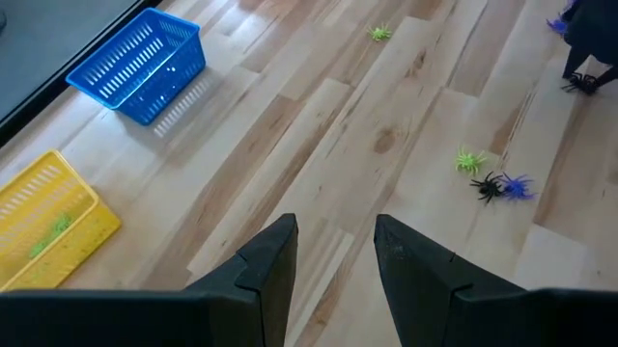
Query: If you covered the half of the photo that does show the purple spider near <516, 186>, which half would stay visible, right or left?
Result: left
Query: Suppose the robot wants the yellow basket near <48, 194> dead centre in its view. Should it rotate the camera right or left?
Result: left
